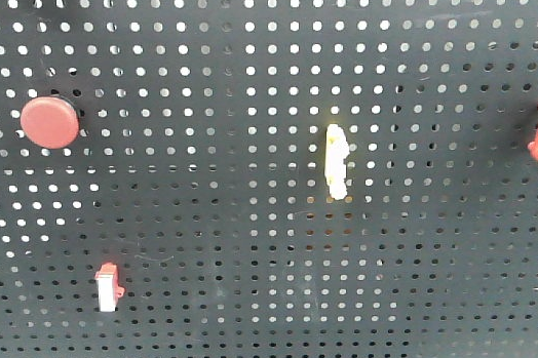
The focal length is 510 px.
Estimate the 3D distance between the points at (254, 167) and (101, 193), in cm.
12.6
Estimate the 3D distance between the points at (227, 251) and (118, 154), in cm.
12.4
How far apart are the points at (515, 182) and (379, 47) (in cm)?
16.6
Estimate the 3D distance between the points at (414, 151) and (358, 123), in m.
0.05
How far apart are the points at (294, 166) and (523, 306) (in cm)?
25.9
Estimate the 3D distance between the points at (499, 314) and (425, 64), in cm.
25.8
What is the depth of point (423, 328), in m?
0.48
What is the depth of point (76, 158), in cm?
39.4
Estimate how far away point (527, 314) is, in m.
0.47
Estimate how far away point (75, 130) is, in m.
0.36
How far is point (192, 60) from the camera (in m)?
0.36
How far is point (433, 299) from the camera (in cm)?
46.6
